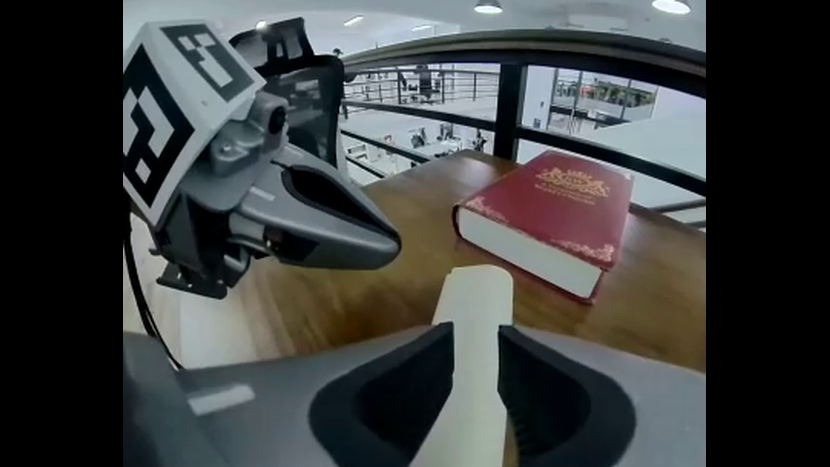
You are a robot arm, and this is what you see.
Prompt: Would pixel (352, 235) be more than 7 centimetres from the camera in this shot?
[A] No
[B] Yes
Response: B

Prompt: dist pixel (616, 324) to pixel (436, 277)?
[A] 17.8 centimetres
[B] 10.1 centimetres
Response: A

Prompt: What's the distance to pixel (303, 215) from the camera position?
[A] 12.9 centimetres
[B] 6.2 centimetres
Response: A

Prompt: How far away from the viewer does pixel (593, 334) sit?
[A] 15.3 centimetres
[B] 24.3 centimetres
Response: A

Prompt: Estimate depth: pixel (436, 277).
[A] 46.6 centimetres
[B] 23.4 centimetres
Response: B

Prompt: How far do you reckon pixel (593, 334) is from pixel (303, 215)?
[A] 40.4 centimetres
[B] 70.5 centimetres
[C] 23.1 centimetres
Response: C

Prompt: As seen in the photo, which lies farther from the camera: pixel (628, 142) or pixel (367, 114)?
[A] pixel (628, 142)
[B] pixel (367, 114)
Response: B

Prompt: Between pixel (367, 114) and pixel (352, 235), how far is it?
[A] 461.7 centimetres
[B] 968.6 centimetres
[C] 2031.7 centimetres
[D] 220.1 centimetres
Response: A

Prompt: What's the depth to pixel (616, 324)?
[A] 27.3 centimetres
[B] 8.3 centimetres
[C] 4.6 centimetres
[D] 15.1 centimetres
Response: D

